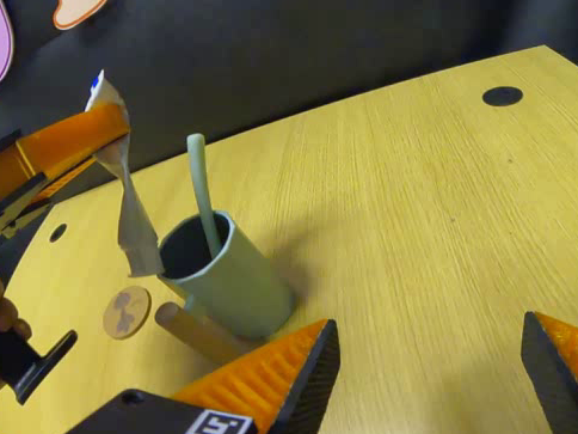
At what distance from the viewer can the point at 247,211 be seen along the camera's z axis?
467 millimetres

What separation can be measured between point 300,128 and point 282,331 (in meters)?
0.37

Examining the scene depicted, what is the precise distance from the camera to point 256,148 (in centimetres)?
59.0

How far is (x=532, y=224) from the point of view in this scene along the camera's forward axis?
260 mm

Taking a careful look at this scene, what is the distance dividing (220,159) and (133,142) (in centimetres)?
22.3

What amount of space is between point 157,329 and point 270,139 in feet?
1.20

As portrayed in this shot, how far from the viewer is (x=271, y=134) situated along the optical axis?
23.83 inches

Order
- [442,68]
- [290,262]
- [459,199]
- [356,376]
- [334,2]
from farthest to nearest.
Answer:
[442,68]
[334,2]
[290,262]
[459,199]
[356,376]

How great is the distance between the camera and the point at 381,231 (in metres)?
0.34

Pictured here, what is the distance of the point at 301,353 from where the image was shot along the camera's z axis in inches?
5.17

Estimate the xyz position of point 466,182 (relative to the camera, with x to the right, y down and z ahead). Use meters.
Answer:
(0.166, -0.035, 0.332)

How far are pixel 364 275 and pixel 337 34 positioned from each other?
42.9 centimetres

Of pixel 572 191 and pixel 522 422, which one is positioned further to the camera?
pixel 572 191

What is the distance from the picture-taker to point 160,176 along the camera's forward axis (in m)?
0.68

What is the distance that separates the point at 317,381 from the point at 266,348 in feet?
0.08

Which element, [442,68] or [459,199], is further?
[442,68]

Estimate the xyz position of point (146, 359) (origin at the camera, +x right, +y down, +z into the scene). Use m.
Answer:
(-0.160, 0.166, 0.355)

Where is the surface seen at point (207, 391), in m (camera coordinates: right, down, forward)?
(-0.030, 0.061, 0.108)

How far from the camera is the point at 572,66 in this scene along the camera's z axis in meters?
0.38

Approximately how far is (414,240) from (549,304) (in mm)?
130

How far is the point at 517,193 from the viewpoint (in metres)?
0.29

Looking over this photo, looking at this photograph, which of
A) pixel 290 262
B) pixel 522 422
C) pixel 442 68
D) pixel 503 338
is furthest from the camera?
pixel 442 68

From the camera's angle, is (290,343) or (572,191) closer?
(290,343)
